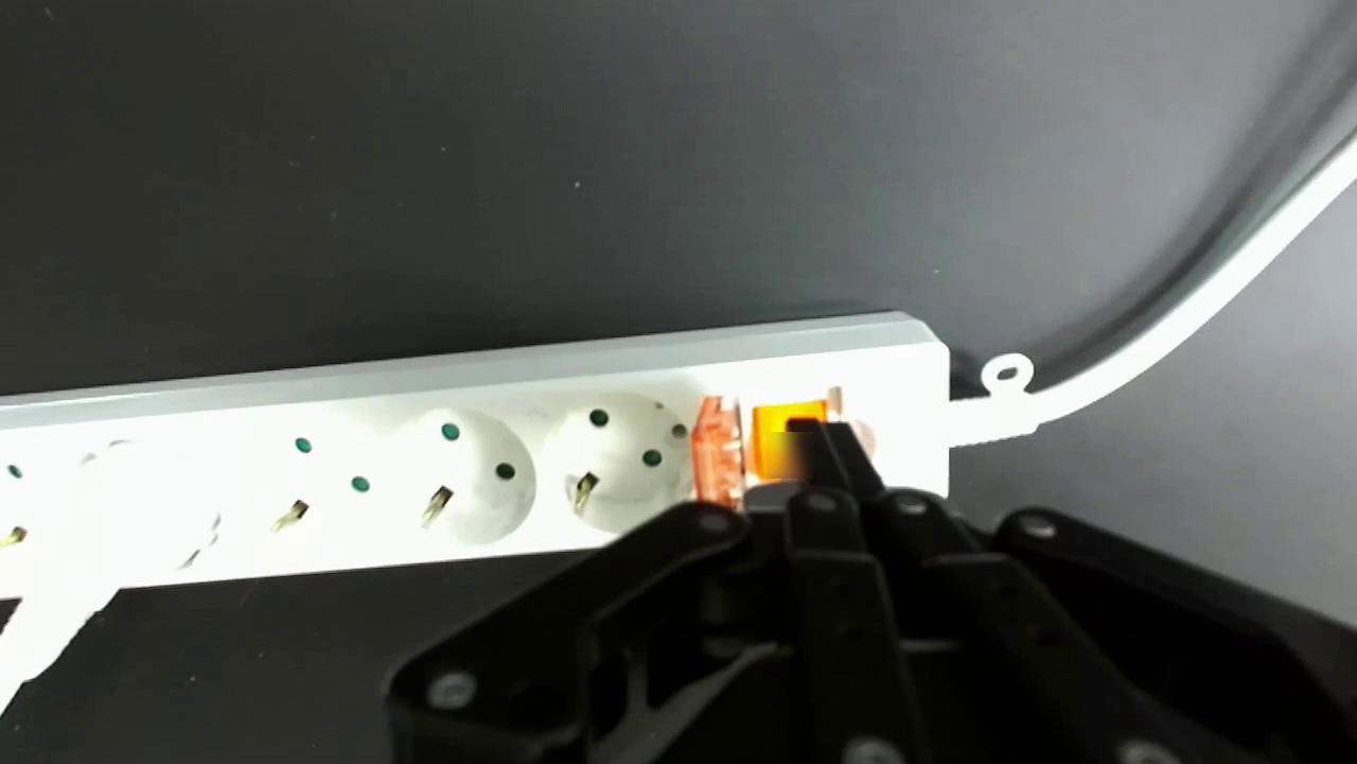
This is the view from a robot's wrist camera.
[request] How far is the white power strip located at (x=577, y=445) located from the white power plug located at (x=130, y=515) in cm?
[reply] 11.8
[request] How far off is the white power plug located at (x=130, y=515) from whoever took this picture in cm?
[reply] 20.2
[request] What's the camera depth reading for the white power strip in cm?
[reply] 20.0
